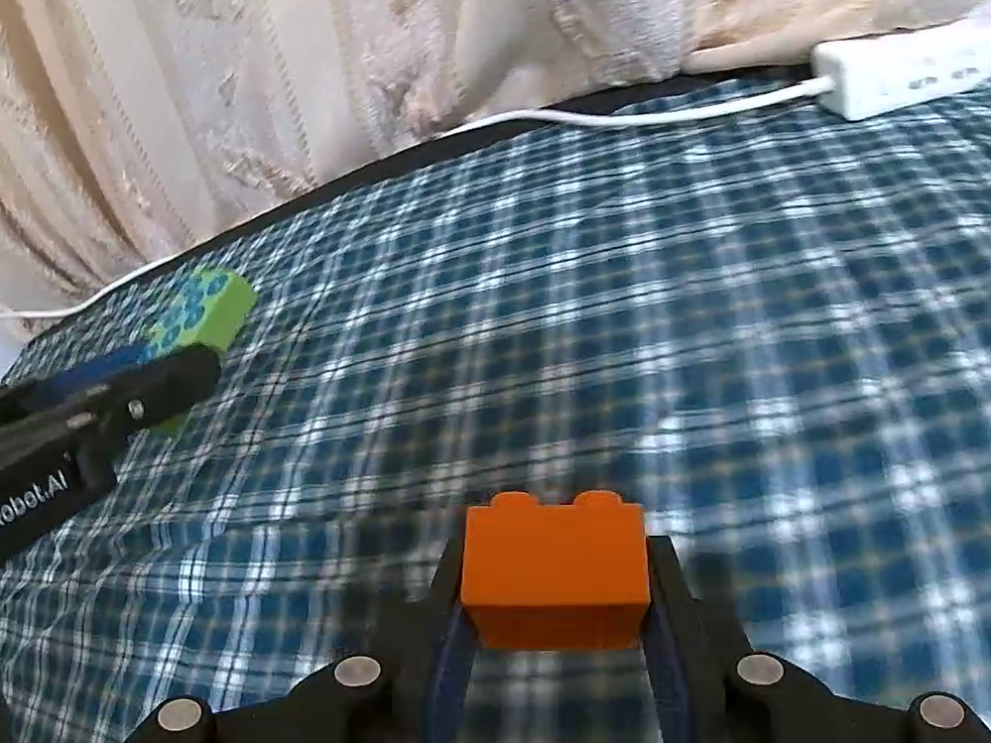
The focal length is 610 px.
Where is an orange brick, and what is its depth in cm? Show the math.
Position in the image: (552, 576)
Edges: (462, 570), (647, 570)
Apparent size = 647 − 462 = 185 px
True size ≈ 3.0 cm
Distance from the camera = focal length × true size ÷ apparent size = 610 × 3.0 ÷ 185 = 9.9 cm
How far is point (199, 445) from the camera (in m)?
0.28
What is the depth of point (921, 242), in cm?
22.2
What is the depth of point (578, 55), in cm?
37.8
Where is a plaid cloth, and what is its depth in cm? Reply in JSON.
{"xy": [910, 375], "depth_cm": 18.1}
